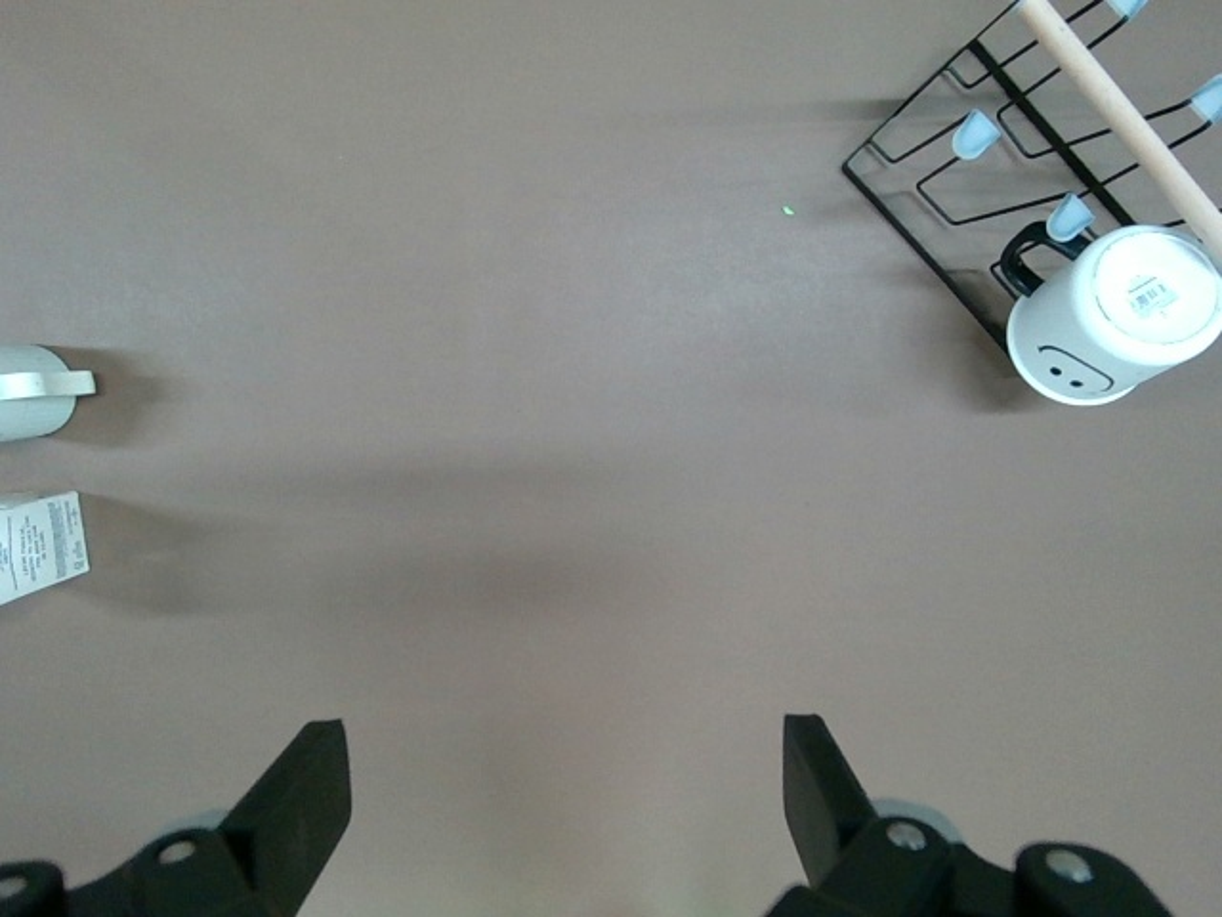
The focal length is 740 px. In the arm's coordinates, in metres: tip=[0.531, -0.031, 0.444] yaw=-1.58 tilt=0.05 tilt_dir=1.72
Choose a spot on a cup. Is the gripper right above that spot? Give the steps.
Cup: pixel (1131, 310)
Spot straight below the gripper: (624, 467)
Offset right in the picture ≈ 0.297 m
Offset up in the picture ≈ 0.111 m
Picture right, in the arm's axes = (cos(yaw), sin(yaw)) = (cos(-1.58), sin(-1.58)) = (-0.009, -1.000)
Picture up, in the arm's axes = (-sin(yaw), cos(yaw)) = (1.000, -0.009)
Move = offset right * picture right + offset up * picture up = 0.297 * (-0.009, -1.000) + 0.111 * (1.000, -0.009) = (0.108, -0.298) m
Target = tip + move = (0.531, -0.031) + (0.108, -0.298) = (0.639, -0.329) m
Length of the move = sqrt(0.108^2 + (-0.298)^2) = 0.317 m
Lined up (within 0.02 m)? 0.317 >= 0.02, so no
